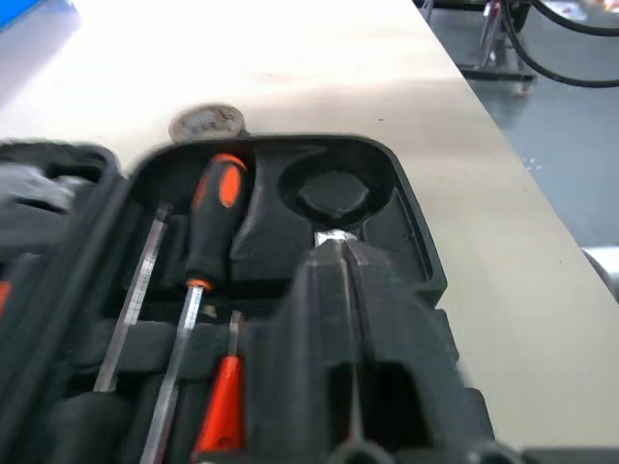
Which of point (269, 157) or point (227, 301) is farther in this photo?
point (269, 157)

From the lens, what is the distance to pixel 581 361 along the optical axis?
14.3 cm

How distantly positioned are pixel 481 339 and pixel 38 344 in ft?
0.528

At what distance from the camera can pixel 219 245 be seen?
0.533 ft

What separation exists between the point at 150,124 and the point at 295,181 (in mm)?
151

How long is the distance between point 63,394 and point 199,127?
0.192 metres

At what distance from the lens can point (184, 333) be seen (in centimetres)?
13.4

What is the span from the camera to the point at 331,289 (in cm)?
7.5

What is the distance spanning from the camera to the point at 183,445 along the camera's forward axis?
0.111m

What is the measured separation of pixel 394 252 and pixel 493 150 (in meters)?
0.134

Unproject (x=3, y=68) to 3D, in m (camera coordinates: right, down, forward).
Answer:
(-0.308, -0.170, 0.378)

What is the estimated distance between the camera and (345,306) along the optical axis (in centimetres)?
7.2

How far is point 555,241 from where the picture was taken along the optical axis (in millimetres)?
186

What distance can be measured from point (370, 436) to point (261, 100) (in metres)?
0.279

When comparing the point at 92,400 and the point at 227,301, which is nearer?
the point at 92,400

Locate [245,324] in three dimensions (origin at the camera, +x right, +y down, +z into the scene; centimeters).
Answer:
(-2.3, 3.1, 13.4)

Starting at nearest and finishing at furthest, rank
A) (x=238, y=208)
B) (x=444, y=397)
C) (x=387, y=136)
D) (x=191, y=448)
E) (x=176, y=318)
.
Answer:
(x=444, y=397) < (x=191, y=448) < (x=176, y=318) < (x=238, y=208) < (x=387, y=136)

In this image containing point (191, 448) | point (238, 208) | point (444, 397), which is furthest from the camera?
point (238, 208)

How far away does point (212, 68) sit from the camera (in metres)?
0.345

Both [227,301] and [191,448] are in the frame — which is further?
[227,301]

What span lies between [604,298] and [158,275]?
190 millimetres

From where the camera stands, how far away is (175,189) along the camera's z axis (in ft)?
0.667

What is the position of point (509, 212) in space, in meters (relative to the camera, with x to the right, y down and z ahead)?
(0.106, -0.013, 0.201)
